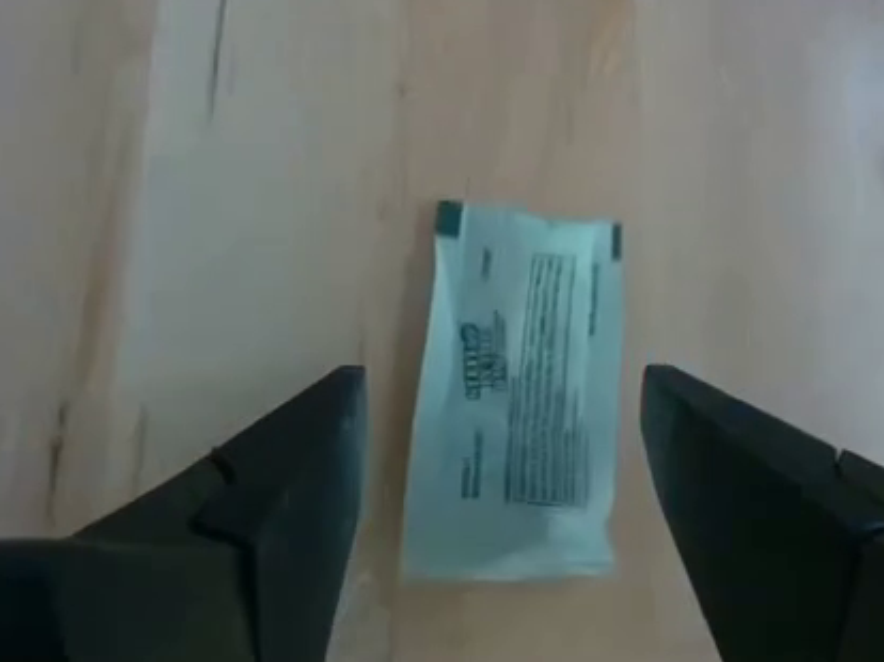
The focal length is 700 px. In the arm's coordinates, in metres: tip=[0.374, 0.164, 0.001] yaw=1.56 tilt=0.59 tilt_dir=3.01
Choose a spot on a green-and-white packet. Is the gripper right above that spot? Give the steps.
Green-and-white packet: at (517, 398)
Going straight down, the gripper lands at: (515, 406)
Error right in the picture ~ 0.001 m
Error up in the picture ~ 0.001 m
Picture right, in the arm's axes = (cos(yaw), sin(yaw)) = (cos(1.56), sin(1.56)) = (0.011, 1.000)
Picture up, in the arm's axes = (-sin(yaw), cos(yaw)) = (-1.000, 0.011)
Move = error right * picture right + error up * picture up = 0.001 * (0.011, 1.000) + 0.001 * (-1.000, 0.011) = (-0.001, 0.001) m
New position = tip + move = (0.374, 0.164) + (-0.001, 0.001) = (0.373, 0.165) m
Length of the move = sqrt((-0.001)**2 + 0.001**2) = 0.001 m
Lined up (within 0.02 m)? 0.001 < 0.02, so yes
